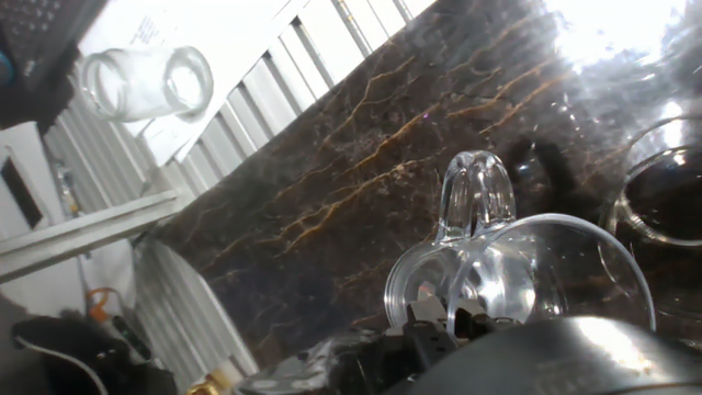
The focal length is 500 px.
Input: How far into the scene is point (97, 198), counting from the camera?
A. 26.3 inches B. 53.3 inches C. 13.0 inches D. 107.8 inches
Output: A
Input: Find the depth of the short cup at (665, 203).
A. 12.8 inches B. 6.1 inches
Output: A
Input: what depth is point (680, 154) at
A. 22.7 inches B. 12.3 inches C. 41.8 inches
Output: B
Input: Estimate the camera's range to point (684, 87).
A. 24.2 inches B. 12.0 inches
Output: B
Input: Going by depth from the camera, is point (678, 281) the nearer one relative to point (337, 175)?
A. No B. Yes
Output: B
